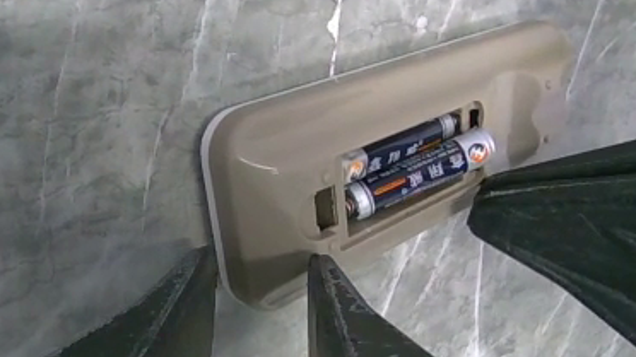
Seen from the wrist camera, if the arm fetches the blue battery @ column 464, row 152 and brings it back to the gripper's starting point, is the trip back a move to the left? yes
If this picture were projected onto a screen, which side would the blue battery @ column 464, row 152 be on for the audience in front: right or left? right
